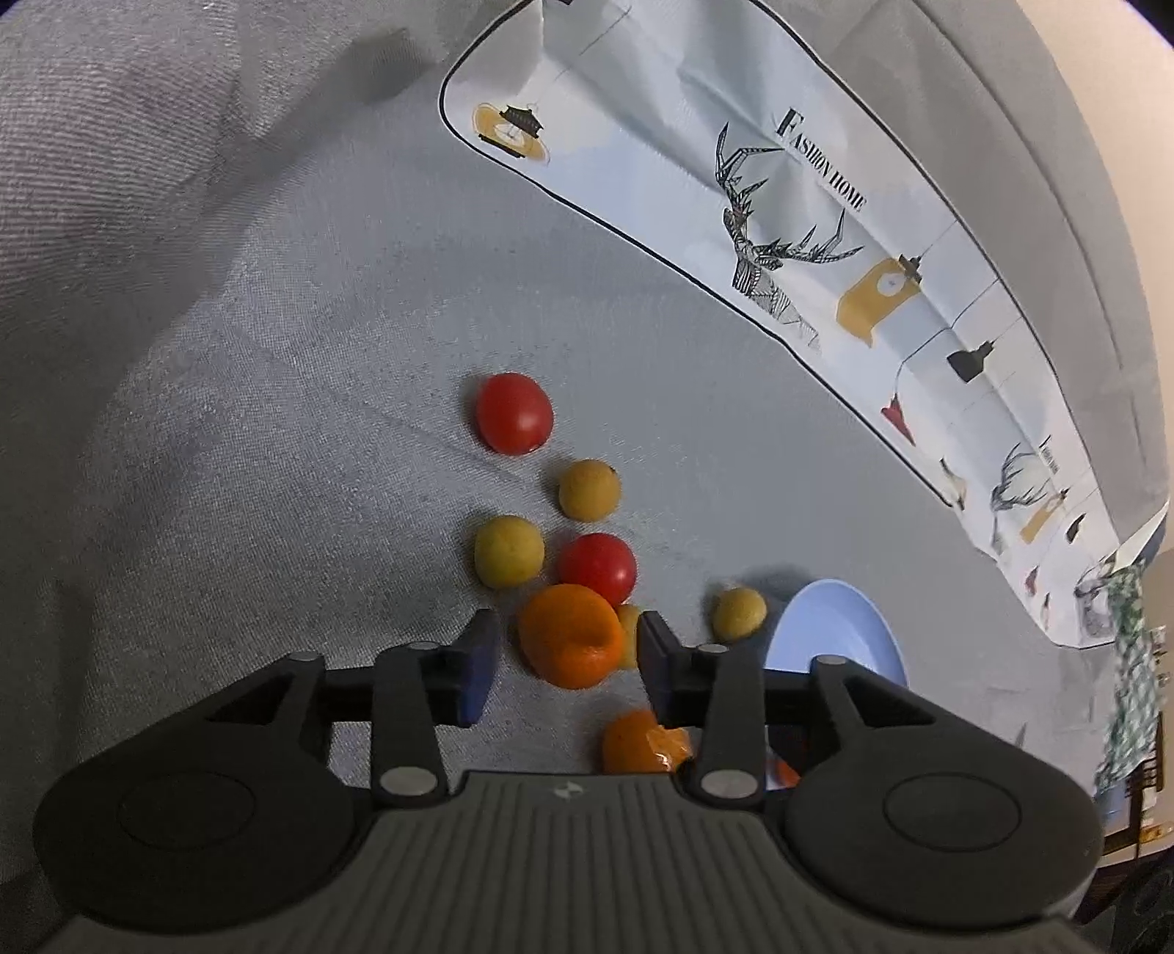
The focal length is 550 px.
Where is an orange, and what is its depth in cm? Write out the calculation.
Position in the image: (569, 630)
Edge pixels: (537, 593), (604, 678)
Size in the image = √((604 − 537)² + (678 − 593)²) = 108 px
Physical size ≈ 3.7 cm
Depth = focal length × physical size ÷ size in the image = 550 × 3.7 ÷ 108 = 18.8 cm
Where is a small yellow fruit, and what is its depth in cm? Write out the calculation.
Position in the image: (507, 548)
Edge pixels: (509, 516), (509, 587)
Size in the image = 587 − 516 = 71 px
Physical size ≈ 2.6 cm
Depth = focal length × physical size ÷ size in the image = 550 × 2.6 ÷ 71 = 20.1 cm
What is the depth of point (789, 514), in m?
0.341
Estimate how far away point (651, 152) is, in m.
0.394
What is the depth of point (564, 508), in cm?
23.0
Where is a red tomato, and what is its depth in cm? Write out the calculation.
Position in the image: (515, 415)
Edge pixels: (514, 373), (514, 455)
Size in the image = 455 − 373 = 82 px
Physical size ≈ 3.3 cm
Depth = focal length × physical size ÷ size in the image = 550 × 3.3 ÷ 82 = 22.1 cm
